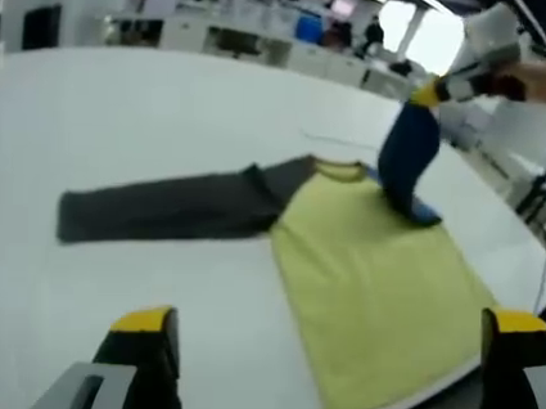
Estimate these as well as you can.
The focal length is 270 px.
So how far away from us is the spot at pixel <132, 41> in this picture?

333.9 centimeters

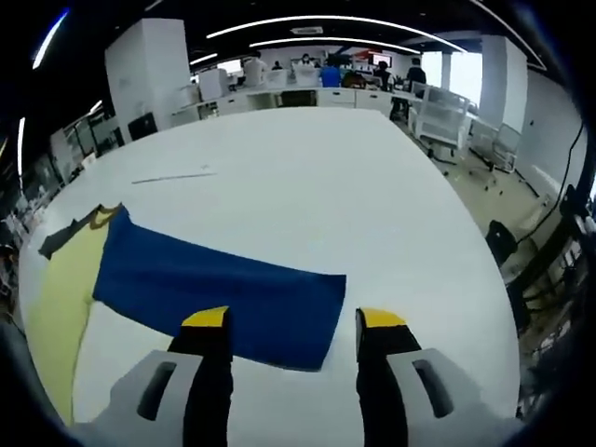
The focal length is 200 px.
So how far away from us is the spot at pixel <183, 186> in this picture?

32.5 centimeters

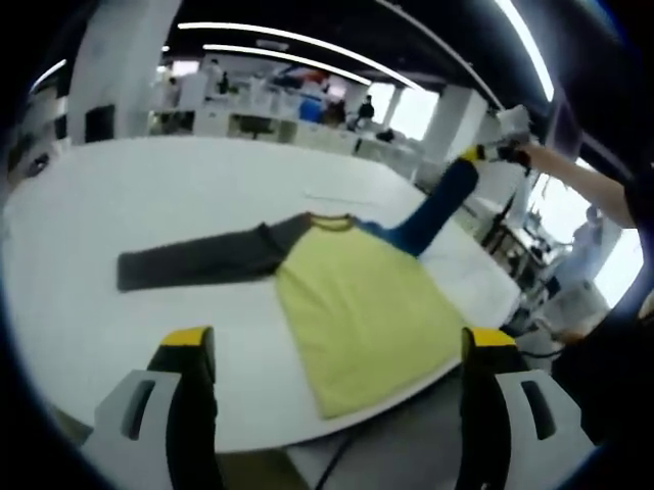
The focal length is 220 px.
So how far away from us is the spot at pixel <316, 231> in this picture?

50.5 centimeters

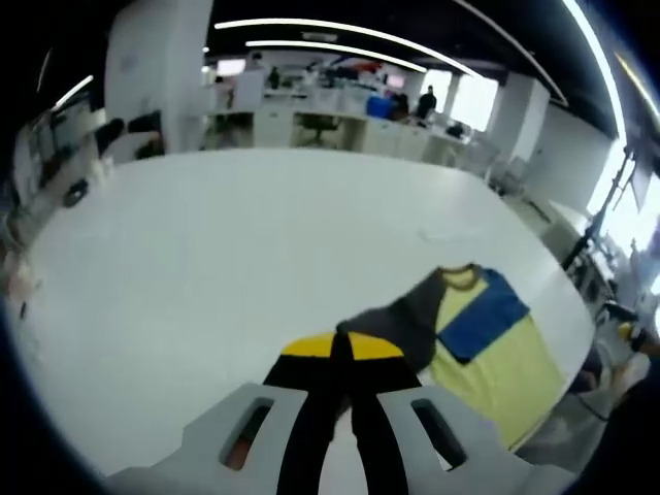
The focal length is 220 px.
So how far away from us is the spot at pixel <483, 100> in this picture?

349.4 centimeters

